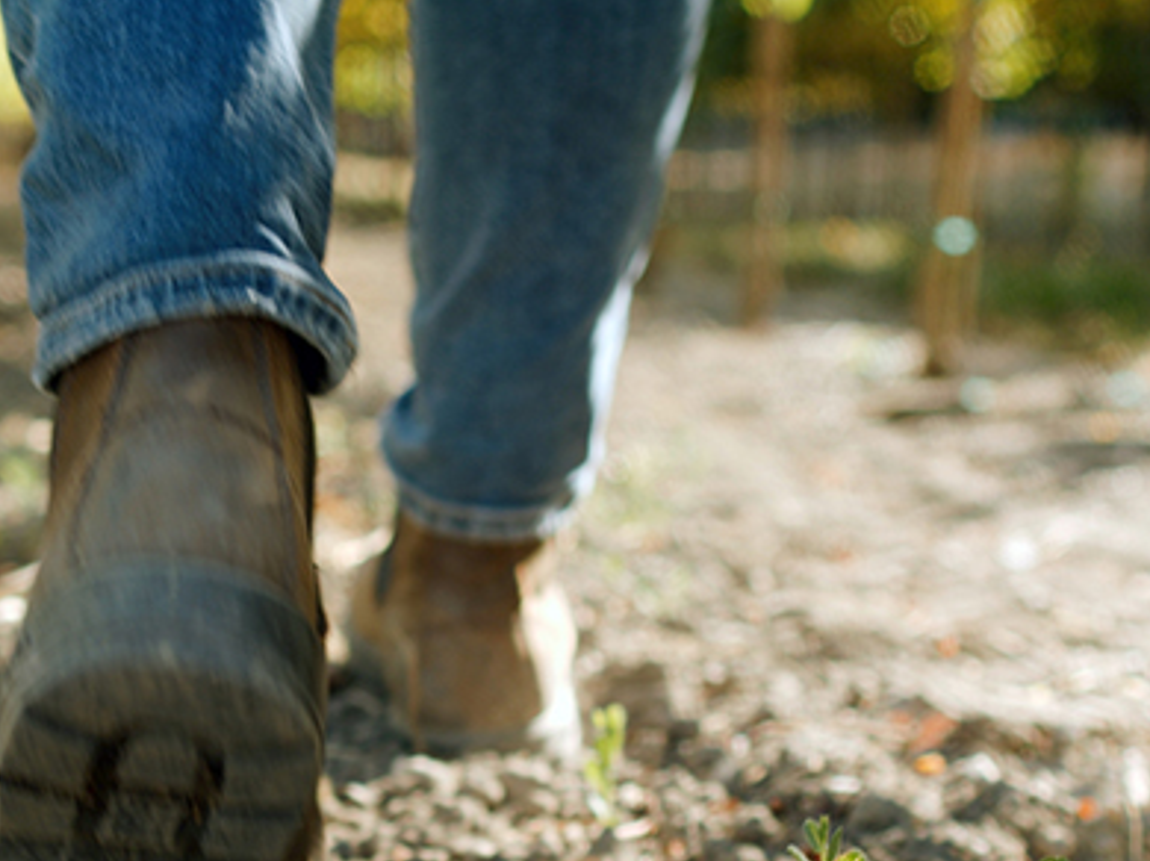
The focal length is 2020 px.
[INFO] camera depth of the brown leather boot near column 169, row 709: 0.643 m.
[INFO] depth of the jeans cuff near column 204, row 302: 0.688 m.
